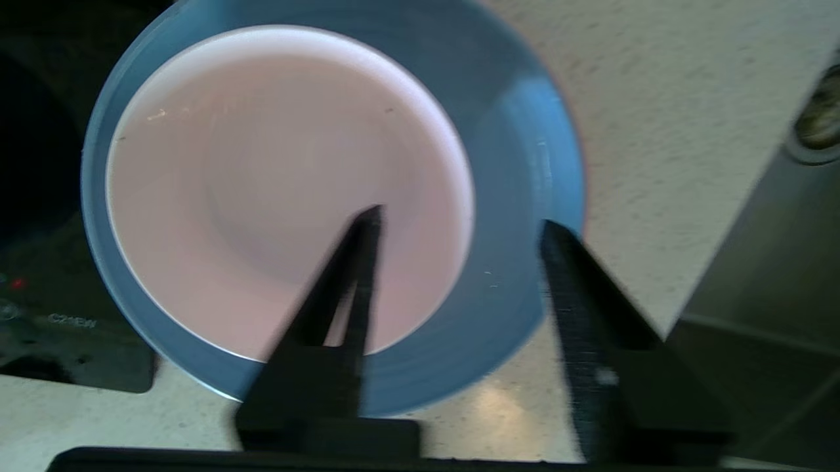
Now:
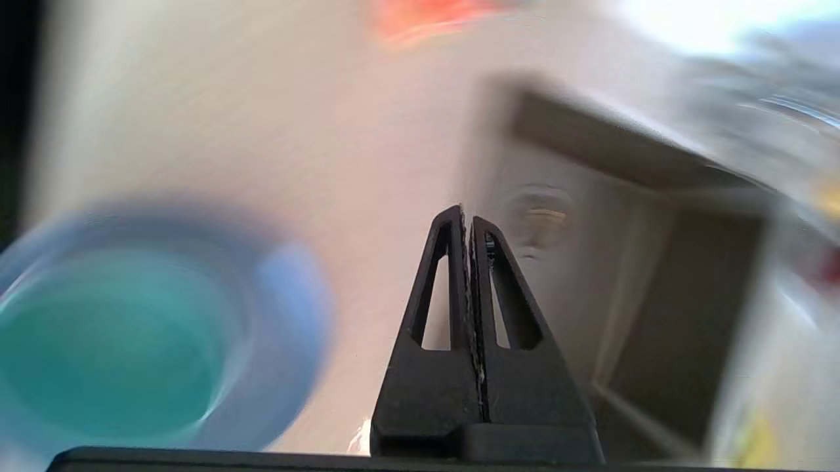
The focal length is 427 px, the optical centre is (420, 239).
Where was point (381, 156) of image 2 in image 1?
out of view
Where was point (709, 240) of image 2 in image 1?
out of view
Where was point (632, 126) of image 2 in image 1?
out of view
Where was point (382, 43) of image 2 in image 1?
out of view
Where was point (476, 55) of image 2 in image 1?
out of view
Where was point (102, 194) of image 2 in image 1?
out of view
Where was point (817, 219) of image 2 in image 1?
out of view
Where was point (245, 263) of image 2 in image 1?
[455, 79]
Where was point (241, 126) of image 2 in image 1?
out of view
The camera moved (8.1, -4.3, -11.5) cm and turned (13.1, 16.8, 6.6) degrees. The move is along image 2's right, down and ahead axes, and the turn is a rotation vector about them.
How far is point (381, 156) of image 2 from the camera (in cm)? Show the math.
Match in image 1: out of view, so can't triangulate
Estimated depth ≈ 34.4 cm
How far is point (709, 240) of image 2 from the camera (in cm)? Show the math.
Match in image 1: out of view, so can't triangulate
Estimated depth ≈ 66.6 cm
